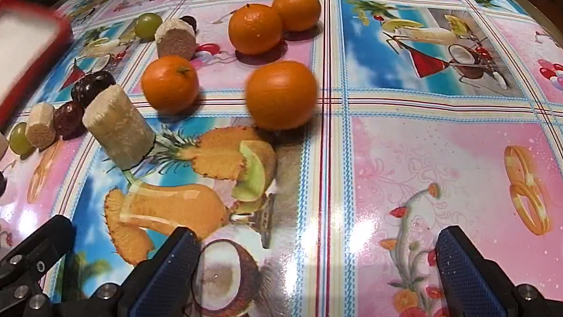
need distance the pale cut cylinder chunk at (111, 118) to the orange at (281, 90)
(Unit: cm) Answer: around 8.6 centimetres
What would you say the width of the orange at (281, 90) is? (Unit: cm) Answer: around 3.3 centimetres
